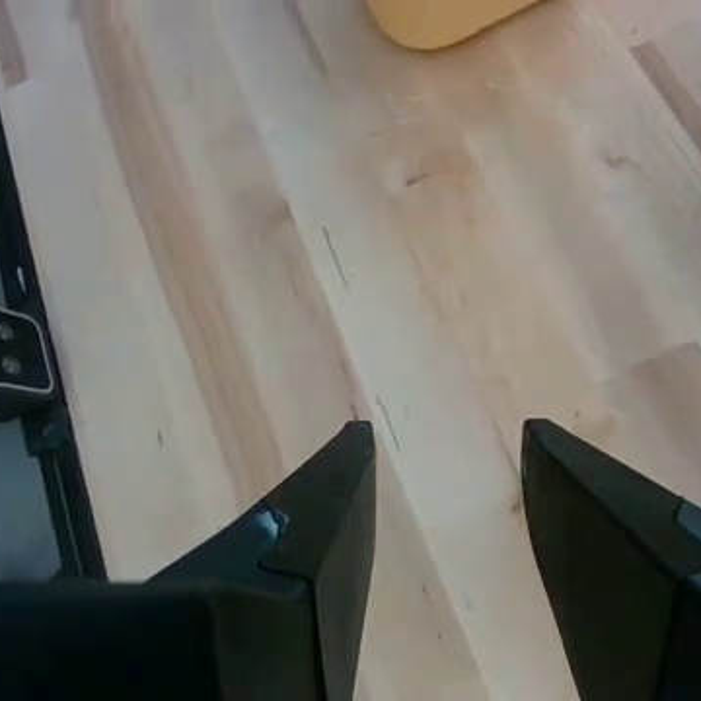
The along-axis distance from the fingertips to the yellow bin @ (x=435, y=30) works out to 233 mm.
